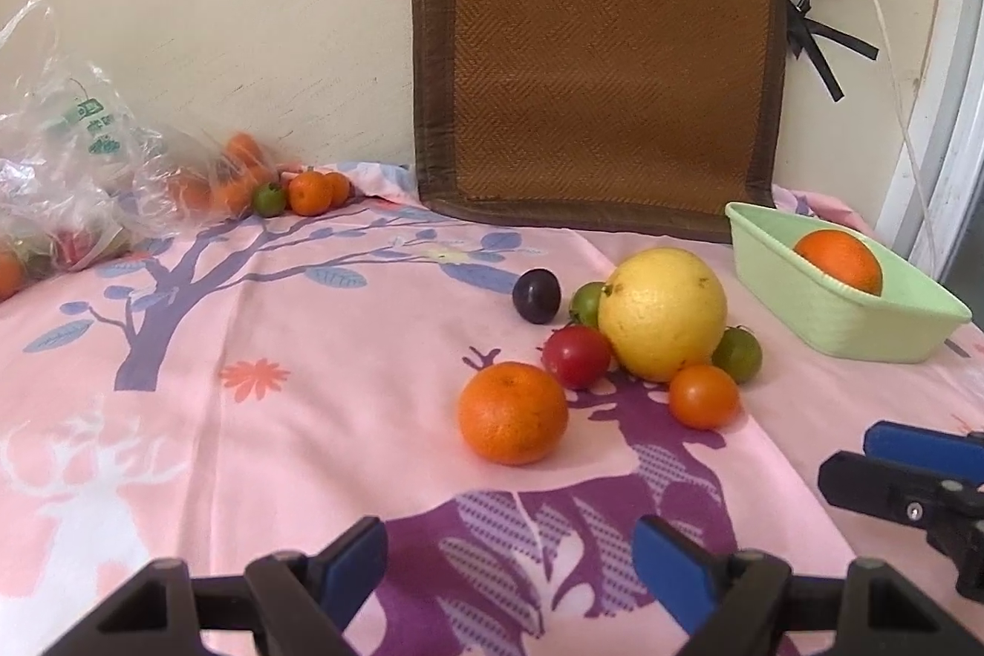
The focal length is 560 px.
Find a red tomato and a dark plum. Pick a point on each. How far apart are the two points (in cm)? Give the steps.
Red tomato: pixel (577, 356), depth ≈ 24.3 cm
Dark plum: pixel (536, 294), depth ≈ 28.9 cm
Offset across the image ≈ 4.0 cm
Depth offset = 28.9 - 24.3 = 4.6 cm
Total distance = √(offset across the image² + depth offset²) = √(4.0² + 4.6²) = 6.1 cm
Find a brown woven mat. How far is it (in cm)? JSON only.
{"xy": [594, 66], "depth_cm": 45.1}
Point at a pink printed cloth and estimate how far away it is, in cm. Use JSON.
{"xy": [208, 408], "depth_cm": 20.8}
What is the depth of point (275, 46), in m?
0.388
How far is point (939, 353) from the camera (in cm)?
36.9
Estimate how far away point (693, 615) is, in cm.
10.8
